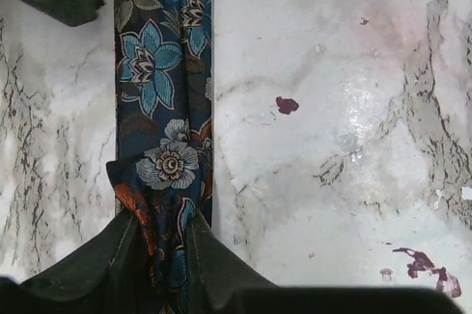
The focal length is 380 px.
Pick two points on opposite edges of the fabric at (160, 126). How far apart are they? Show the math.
Actual size ~ 4.0 cm
Edges: (117, 126), (211, 128)
Apparent size = sqrt((211 - 117)**2 + (128 - 126)**2) = 94 px
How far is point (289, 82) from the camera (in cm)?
16.2
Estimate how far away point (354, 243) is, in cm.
14.5
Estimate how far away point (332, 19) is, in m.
0.16
